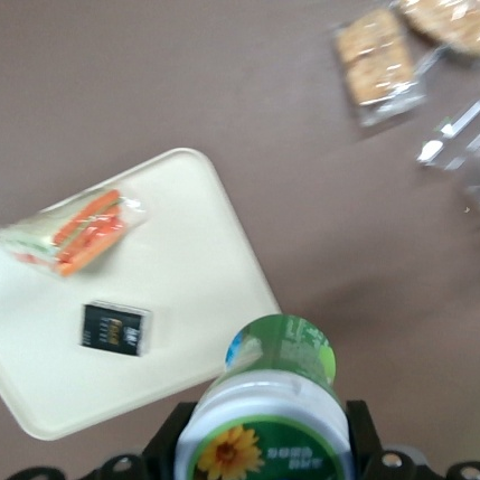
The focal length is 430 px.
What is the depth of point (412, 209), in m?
0.495
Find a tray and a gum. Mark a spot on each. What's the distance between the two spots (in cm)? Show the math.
Tray: pixel (208, 257), depth ≈ 51.1 cm
Gum: pixel (265, 457), depth ≈ 11.9 cm
Offset across the image ≈ 12.0 cm
Depth offset = 51.1 − 11.9 = 39.2 cm
Total distance = √(offset across the image² + depth offset²) = √(12.0² + 39.2²) = 41.0 cm
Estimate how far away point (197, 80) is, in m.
0.466
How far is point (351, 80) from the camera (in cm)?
43.2
